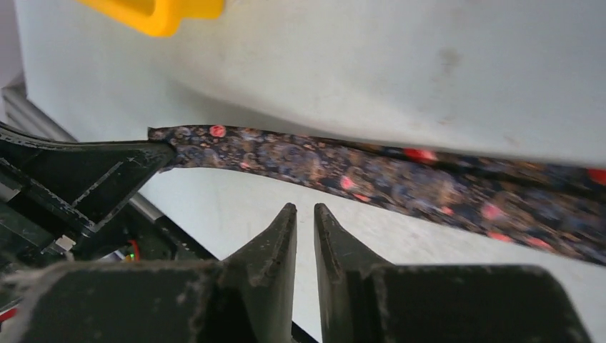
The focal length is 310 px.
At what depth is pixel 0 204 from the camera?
182mm

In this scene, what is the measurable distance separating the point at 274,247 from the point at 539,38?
16.0 cm

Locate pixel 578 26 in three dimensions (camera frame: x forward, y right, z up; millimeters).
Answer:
(139, 124, 66)

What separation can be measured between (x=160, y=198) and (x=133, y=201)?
0.05 m

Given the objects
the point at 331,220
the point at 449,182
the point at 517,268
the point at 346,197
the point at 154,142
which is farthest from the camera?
the point at 154,142

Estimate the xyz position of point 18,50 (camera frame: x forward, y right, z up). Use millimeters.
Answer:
(452, -426, 180)

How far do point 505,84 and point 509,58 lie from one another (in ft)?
0.04

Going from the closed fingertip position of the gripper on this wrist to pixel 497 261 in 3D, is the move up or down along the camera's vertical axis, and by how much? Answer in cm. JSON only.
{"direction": "down", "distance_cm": 3.8}

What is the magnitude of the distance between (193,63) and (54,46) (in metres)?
0.24

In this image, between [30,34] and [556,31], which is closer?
[556,31]

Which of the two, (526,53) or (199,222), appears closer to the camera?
(526,53)

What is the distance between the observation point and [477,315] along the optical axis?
1.20 inches

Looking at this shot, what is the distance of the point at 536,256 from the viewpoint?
0.18 metres

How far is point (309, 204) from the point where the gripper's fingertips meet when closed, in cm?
10.0

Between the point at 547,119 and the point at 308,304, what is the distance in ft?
0.76

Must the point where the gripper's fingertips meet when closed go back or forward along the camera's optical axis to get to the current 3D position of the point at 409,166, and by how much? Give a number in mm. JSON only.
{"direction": "forward", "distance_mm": 39}

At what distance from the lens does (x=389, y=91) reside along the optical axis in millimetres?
190

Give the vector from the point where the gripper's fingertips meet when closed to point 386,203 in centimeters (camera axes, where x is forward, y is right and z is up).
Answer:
(5.6, 5.5, -0.3)

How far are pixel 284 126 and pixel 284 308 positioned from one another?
0.550 ft

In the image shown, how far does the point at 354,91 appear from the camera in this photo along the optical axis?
201mm

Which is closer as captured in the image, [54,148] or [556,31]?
[556,31]

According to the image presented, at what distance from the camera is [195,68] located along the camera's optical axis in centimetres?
26.5

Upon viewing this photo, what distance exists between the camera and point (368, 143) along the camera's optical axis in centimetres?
20.7

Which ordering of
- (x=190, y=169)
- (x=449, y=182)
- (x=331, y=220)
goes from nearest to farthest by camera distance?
(x=331, y=220), (x=449, y=182), (x=190, y=169)

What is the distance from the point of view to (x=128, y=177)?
0.772 ft

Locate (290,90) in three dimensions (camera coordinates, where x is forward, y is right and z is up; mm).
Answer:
(224, -11, 59)

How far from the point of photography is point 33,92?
0.43 m
